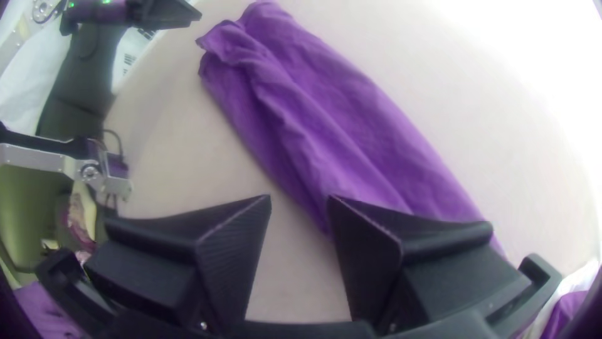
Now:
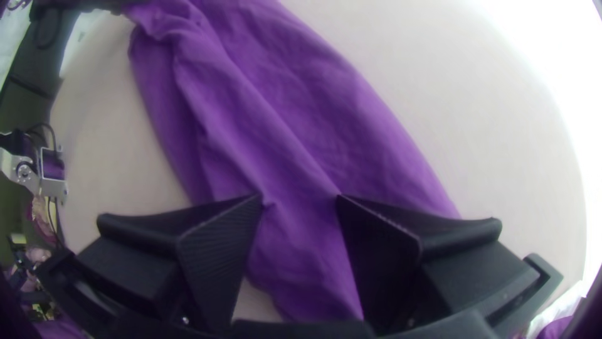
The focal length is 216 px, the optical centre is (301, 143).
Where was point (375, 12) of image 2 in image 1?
[388, 40]
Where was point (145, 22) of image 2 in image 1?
[218, 52]
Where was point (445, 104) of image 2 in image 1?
[440, 102]
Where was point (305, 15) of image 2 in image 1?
[339, 46]
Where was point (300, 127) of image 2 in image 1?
[344, 121]
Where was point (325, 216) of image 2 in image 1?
[361, 173]
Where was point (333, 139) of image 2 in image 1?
[364, 127]
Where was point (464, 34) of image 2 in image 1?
[456, 47]
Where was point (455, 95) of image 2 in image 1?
[448, 94]
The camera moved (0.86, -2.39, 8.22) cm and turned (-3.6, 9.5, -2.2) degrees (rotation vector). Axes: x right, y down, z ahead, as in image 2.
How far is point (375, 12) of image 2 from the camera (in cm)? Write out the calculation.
In image 1: (388, 40)
Lens distortion: too large to triangulate
Estimated depth ≈ 16.3 cm
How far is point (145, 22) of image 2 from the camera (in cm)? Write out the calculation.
In image 1: (218, 52)
Lens distortion: too large to triangulate
Estimated depth ≈ 15.1 cm
